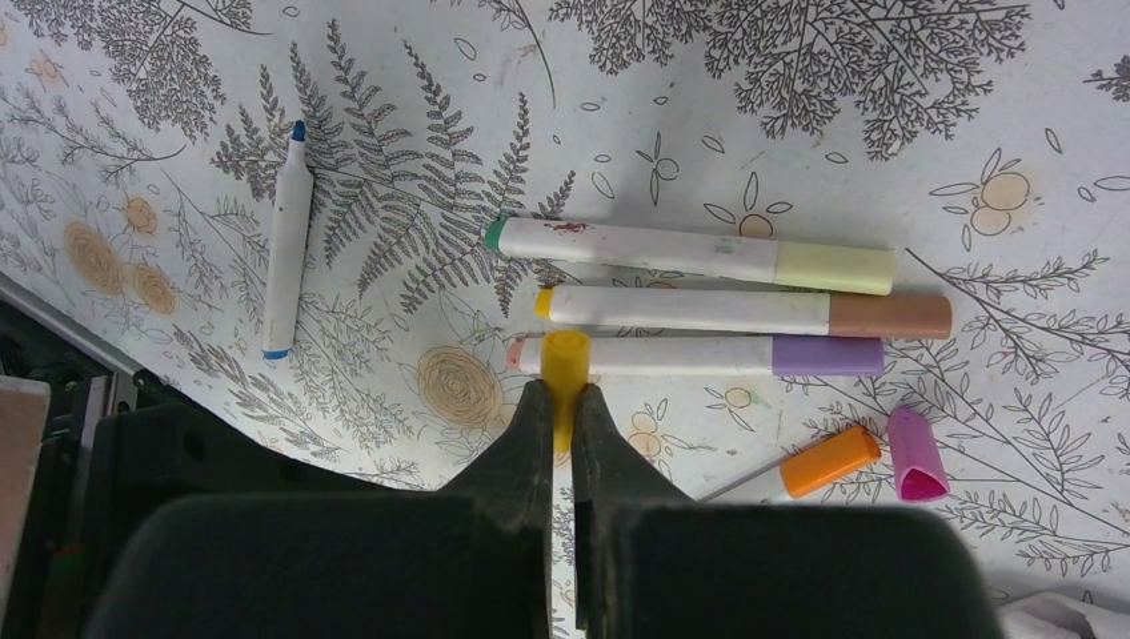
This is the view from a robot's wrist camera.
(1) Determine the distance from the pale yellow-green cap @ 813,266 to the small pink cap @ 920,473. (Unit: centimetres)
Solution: 6.4 cm
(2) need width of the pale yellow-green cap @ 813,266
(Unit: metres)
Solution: 0.012 m
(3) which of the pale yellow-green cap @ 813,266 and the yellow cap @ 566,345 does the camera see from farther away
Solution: the pale yellow-green cap
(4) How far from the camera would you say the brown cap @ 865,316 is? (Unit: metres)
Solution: 0.161 m
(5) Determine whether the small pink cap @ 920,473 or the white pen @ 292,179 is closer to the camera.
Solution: the small pink cap
